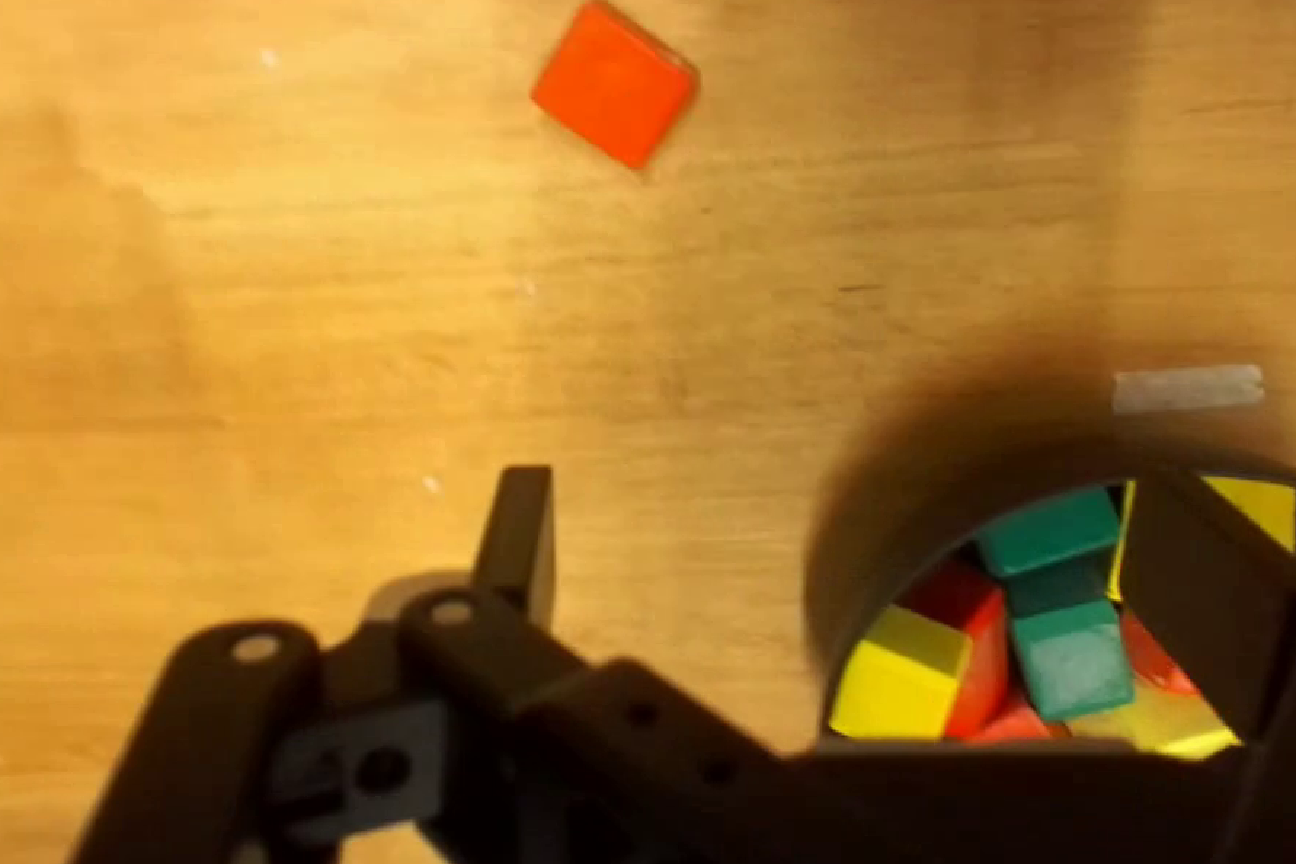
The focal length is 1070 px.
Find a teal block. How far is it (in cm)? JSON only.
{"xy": [1071, 653], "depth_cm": 29.1}
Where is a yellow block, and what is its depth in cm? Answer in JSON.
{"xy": [896, 693], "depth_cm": 27.8}
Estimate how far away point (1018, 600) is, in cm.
29.2
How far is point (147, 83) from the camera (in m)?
0.286
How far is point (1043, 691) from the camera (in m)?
0.296
